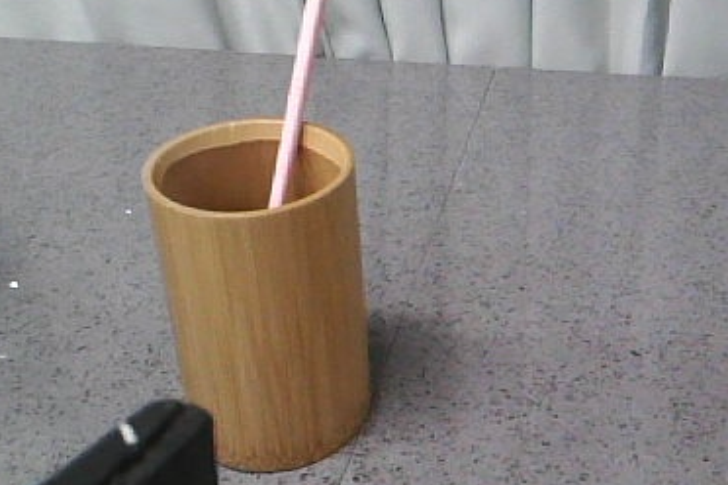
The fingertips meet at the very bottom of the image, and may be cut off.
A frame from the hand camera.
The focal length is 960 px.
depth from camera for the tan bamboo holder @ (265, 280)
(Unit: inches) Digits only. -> 14.4
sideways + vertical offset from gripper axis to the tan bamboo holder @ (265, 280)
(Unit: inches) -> left 3.8; down 3.4
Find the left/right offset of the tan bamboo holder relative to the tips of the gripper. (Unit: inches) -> left 3.8
